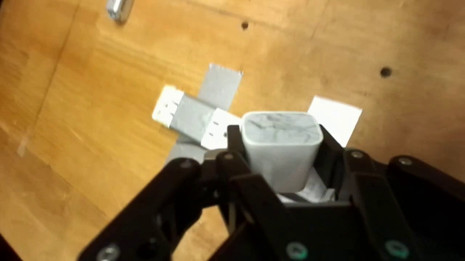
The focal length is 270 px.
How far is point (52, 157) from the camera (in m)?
0.43
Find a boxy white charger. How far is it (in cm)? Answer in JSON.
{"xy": [282, 163], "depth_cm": 14.7}
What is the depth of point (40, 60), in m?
0.47
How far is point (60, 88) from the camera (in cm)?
44.3
